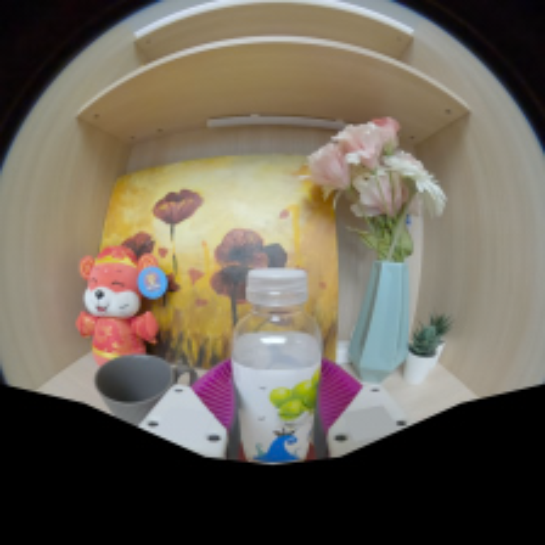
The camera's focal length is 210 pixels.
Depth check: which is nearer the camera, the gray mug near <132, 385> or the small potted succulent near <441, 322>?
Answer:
gray mug
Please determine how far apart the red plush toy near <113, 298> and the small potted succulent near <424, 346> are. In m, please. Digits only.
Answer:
0.498
